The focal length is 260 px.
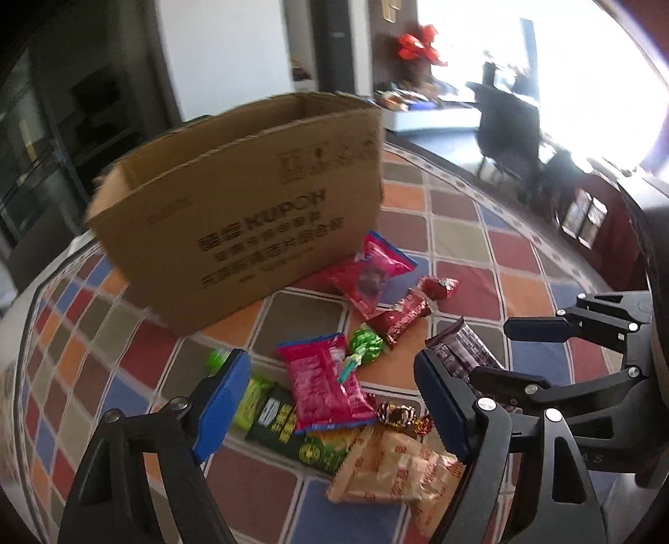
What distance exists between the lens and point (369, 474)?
0.399 feet

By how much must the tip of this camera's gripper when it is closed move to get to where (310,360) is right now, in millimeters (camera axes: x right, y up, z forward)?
(-15, -19, 48)

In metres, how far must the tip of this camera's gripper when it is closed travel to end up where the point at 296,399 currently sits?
0.053

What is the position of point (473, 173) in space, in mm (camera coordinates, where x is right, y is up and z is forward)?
(1205, 939, 1779)

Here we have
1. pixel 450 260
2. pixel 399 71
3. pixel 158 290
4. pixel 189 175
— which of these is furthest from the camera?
pixel 399 71

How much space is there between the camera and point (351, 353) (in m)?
0.178

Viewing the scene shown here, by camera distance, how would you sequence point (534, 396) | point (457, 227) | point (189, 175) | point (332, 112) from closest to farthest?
point (534, 396) → point (189, 175) → point (332, 112) → point (457, 227)

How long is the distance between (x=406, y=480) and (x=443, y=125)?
288.8cm

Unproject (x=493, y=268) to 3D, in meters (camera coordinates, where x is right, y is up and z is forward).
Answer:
(0.177, 0.018, 0.240)

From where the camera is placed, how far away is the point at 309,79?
2551 millimetres

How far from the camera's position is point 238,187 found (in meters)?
0.151

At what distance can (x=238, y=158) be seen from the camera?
5.39 inches

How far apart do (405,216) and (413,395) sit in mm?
213

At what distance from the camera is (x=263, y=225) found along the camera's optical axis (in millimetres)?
181

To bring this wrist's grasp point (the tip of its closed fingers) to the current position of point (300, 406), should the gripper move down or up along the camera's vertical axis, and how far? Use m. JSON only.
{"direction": "down", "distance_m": 0.044}

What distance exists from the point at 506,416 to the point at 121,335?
13.37 inches

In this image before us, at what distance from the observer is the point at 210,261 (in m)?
0.177

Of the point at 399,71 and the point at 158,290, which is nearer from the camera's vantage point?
the point at 158,290

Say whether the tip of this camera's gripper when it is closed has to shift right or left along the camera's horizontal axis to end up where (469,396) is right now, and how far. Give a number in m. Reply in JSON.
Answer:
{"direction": "right", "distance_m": 0.048}

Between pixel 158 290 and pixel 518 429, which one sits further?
pixel 158 290

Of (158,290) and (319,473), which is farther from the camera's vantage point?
(158,290)

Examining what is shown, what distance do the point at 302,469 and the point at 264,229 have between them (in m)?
0.176

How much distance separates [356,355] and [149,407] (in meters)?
0.194

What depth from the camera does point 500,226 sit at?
0.283 metres

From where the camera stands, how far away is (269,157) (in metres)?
0.147

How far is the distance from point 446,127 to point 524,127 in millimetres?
1706

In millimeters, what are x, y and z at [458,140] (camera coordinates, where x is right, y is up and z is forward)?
(1396, 1568, 2236)
